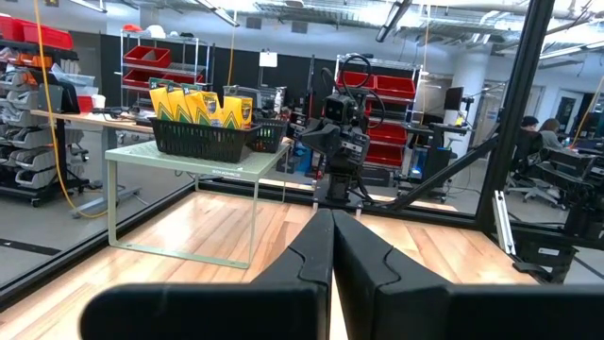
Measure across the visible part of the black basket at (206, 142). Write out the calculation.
Actual size ≈ 13.8 cm
Edge pixels: (155, 137), (245, 144)
Size in the image = sqrt((245 - 155)^2 + (144 - 137)^2) = 90 px
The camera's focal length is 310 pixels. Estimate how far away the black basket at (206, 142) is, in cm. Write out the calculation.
Distance = focal length * actual size / size in the image = 310 * 13.8 / 90 = 47.5 cm
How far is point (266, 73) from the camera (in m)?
3.983
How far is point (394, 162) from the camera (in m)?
3.899
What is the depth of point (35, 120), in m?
2.231
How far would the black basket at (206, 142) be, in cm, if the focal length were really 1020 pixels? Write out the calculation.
Distance = focal length * actual size / size in the image = 1020 * 13.8 / 90 = 156.4 cm
